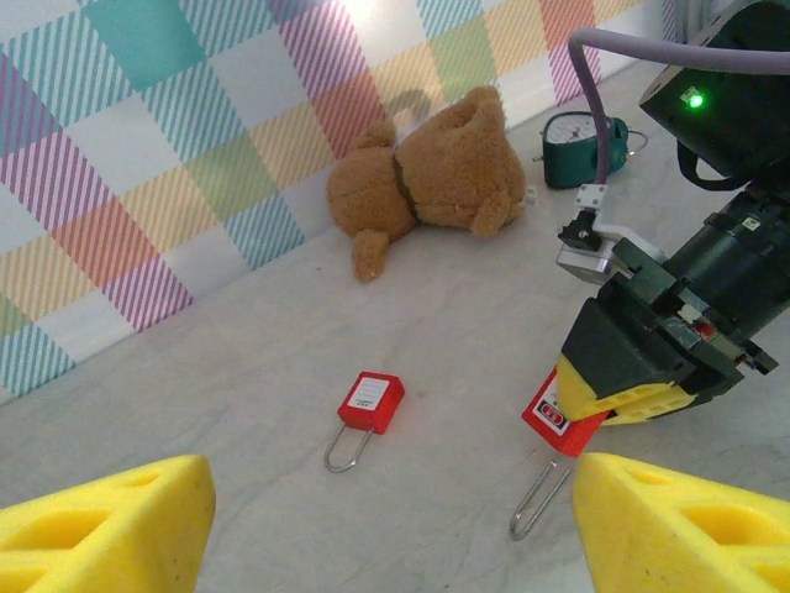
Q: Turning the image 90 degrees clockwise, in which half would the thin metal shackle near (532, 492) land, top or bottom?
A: bottom
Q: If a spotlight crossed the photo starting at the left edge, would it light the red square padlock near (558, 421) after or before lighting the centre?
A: after
